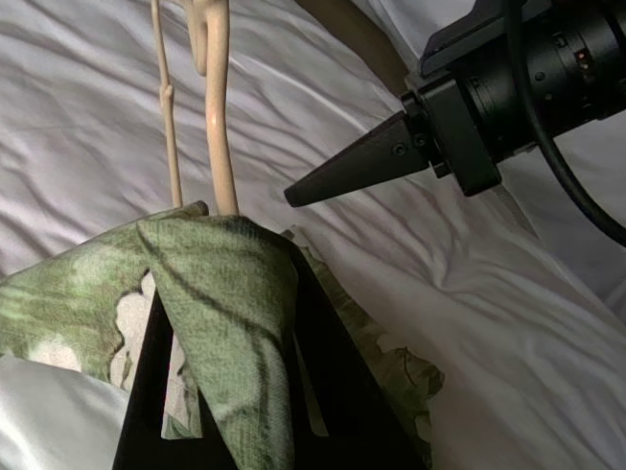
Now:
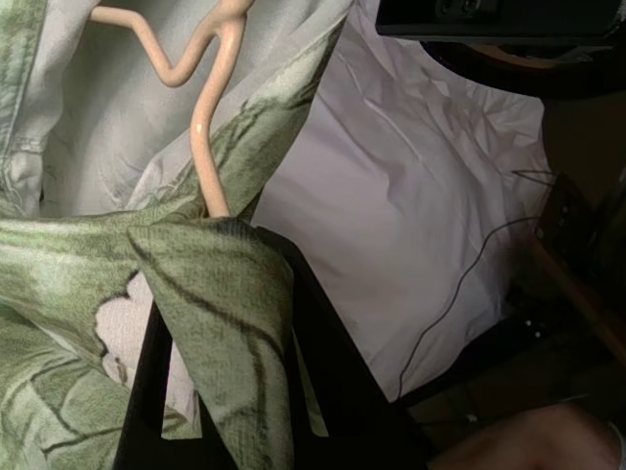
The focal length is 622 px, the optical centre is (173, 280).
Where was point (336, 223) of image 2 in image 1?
hidden
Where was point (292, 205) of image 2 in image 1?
hidden
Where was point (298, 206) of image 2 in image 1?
hidden
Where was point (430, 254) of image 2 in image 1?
out of view
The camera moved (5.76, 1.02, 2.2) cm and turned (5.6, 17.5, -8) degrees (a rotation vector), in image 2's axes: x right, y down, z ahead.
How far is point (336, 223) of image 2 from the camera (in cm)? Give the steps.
In image 1: hidden, so can't triangulate
Estimated depth ≈ 108.9 cm
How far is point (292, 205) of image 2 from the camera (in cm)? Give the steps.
In image 1: hidden, so can't triangulate
Estimated depth ≈ 112.3 cm
